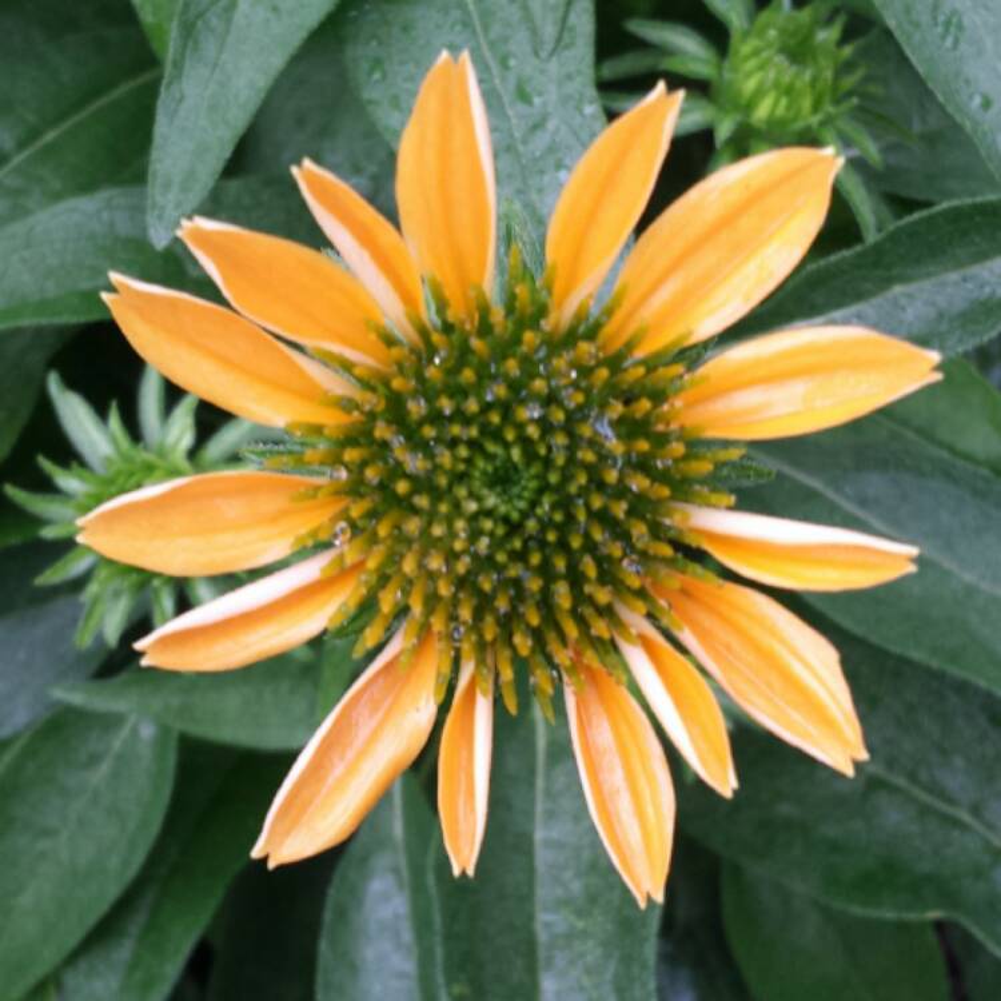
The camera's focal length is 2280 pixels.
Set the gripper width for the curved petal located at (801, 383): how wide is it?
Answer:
1.0 cm
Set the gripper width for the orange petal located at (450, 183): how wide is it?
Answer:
0.9 cm
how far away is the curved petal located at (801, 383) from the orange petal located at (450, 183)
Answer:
3.9 cm
